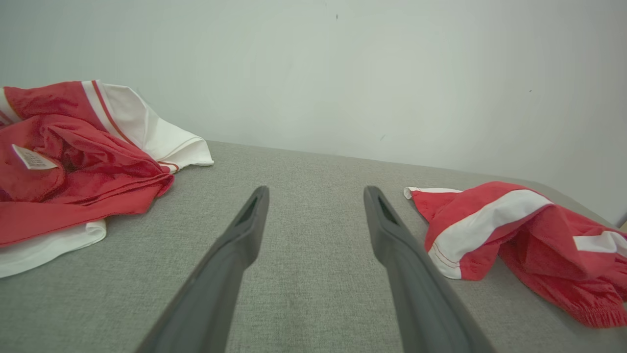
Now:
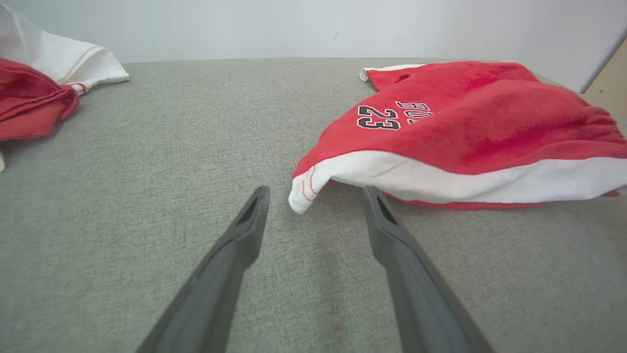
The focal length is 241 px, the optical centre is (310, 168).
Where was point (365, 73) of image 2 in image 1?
[409, 192]
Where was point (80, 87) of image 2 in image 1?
[174, 168]
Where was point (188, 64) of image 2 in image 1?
[258, 156]
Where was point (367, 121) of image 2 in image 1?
hidden
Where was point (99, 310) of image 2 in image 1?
out of view
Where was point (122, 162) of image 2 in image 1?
[198, 254]
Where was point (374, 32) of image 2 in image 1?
[420, 140]
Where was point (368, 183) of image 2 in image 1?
hidden
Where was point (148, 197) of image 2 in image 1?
hidden
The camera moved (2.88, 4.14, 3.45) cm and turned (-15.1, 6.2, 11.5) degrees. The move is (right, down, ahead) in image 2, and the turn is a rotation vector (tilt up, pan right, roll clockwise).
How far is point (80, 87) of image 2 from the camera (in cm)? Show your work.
Same point in image 1: (174, 168)
Lens distortion: too large to triangulate
Depth: about 22.2 cm
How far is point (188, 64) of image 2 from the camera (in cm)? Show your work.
Same point in image 1: (258, 156)
Lens distortion: small
Corrected for the turn = (258, 156) rotated by (15.1, -6.2, -11.5) degrees = (219, 103)
Shift in y = 103 - 64 = 39 px
Pixels from centre = 103 - 168 = -65 px
Depth = (focal length * move down - pixels from centre * move ahead) / shift = (241 * 4.14 - (-65) * 3.45) / 39 = (997.74 - (-224.25)) / 39 = 1221.99 / 39 = 31.3 cm
